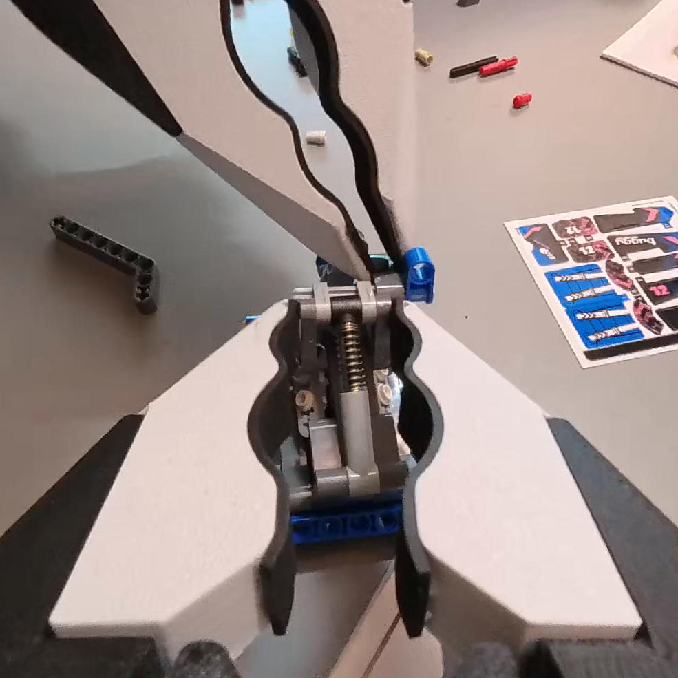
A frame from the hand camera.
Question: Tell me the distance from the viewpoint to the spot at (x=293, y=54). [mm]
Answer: 324

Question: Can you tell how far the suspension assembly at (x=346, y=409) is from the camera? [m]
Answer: 0.143

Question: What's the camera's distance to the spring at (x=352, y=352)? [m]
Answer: 0.145

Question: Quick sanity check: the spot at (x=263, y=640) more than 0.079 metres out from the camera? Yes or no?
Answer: Yes

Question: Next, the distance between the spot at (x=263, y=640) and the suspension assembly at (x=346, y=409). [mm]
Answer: 71

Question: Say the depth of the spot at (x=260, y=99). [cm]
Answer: 13.1

